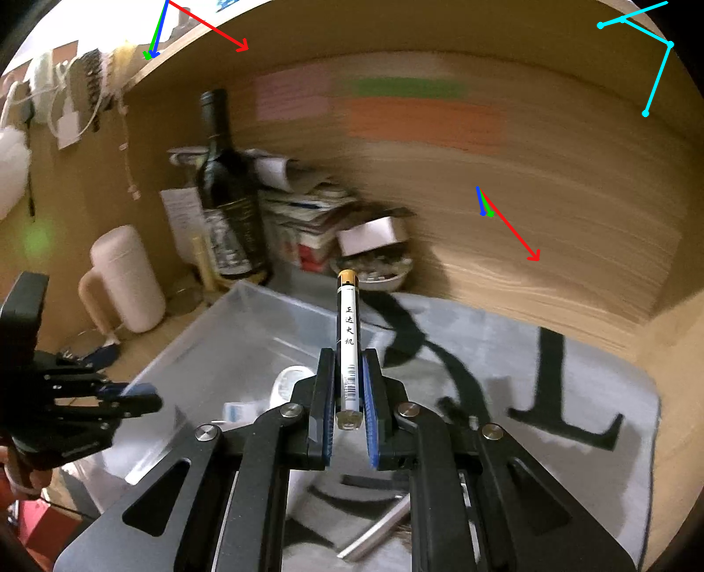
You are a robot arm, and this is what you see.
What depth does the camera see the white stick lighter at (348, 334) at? Roughly 4.7 in.
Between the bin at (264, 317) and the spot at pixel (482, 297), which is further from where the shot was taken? The spot at pixel (482, 297).
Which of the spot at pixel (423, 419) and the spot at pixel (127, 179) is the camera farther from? The spot at pixel (127, 179).
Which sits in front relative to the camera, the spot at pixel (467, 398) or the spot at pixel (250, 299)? The spot at pixel (467, 398).
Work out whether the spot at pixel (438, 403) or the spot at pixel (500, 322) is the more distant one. The spot at pixel (500, 322).
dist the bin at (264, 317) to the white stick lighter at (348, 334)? Roughly 7.4 in.
